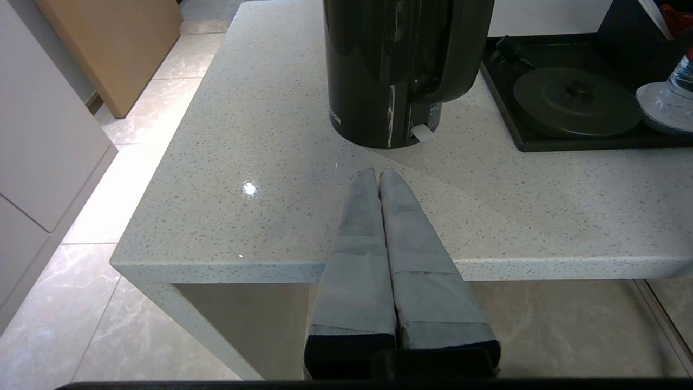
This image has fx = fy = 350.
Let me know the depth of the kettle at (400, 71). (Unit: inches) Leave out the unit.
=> 12.6
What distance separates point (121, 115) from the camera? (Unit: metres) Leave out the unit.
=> 2.139
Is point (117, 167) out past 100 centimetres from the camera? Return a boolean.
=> true
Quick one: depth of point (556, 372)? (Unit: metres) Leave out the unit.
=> 0.984
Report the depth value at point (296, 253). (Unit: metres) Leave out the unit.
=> 0.323
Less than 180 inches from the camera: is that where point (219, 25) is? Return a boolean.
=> true
